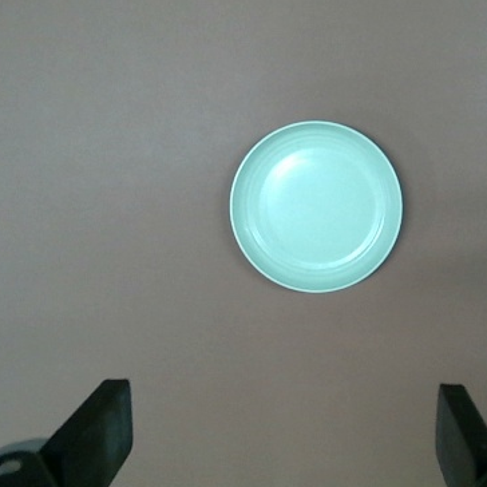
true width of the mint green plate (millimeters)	198
